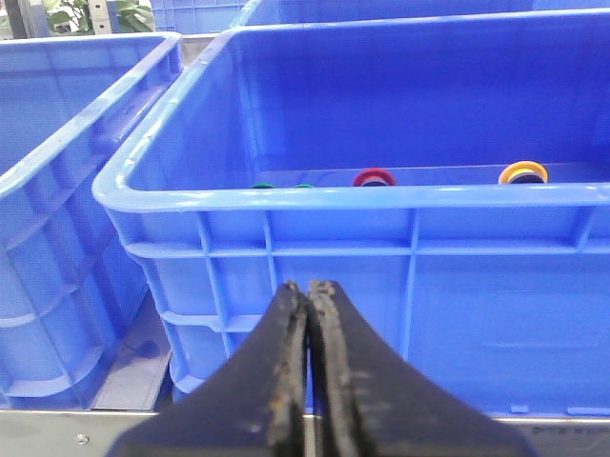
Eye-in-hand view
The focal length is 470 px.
Query: quick check: point <561, 201> or point <249, 25> closer to cam?
Result: Point <561, 201>.
Query: how far point <326, 220> from point <561, 201>
Measure in cm.
Result: ~9.5 centimeters
Query: How far away does point <326, 220> sit from the point where this was shot? Measure in cm.
Result: It's roughly 20.7 centimeters from the lens.
Query: Report the depth difference of point <114, 326> with respect to point <62, 320>. Measure in cm.
Result: I'd say 4.9 centimeters.
Query: Estimate the camera's range to point <105, 317>. Measure in cm.
Result: 30.8 centimeters.
Query: Estimate, in the real 3D scene, the distance from point <114, 326> to point <193, 26>. Measure in cm.
Result: My estimate is 94.2 centimeters.
Query: In this picture, how far from the camera is point <193, 26>? Measure in cm.
Result: Approximately 110.2 centimeters.
Query: Distance, point <249, 25> to point <62, 320>? Measure in cm.
Result: Best guess: 39.3 centimeters.
